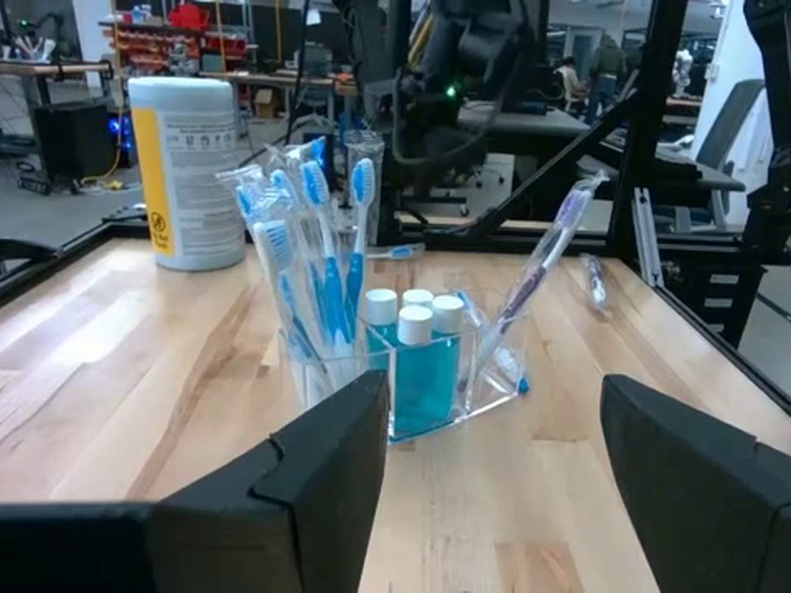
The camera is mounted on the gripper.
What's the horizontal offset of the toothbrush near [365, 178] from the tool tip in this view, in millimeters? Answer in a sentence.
The off-center distance of the toothbrush near [365, 178] from the gripper centerline is 66 mm to the left.
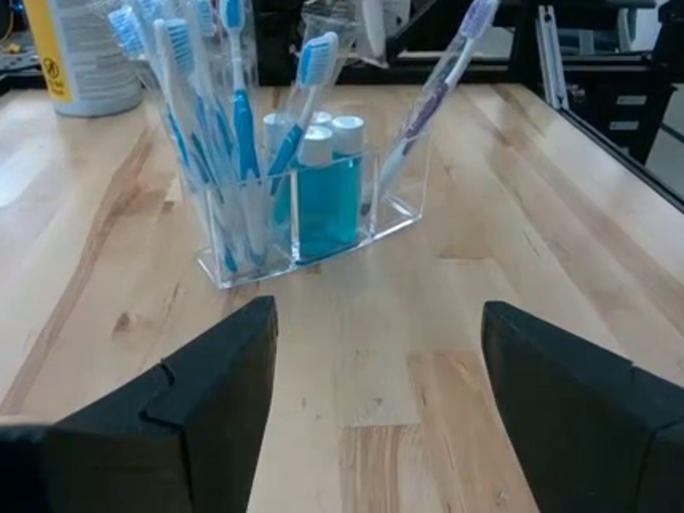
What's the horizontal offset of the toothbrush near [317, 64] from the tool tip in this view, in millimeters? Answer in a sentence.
The off-center distance of the toothbrush near [317, 64] from the gripper centerline is 19 mm to the left.
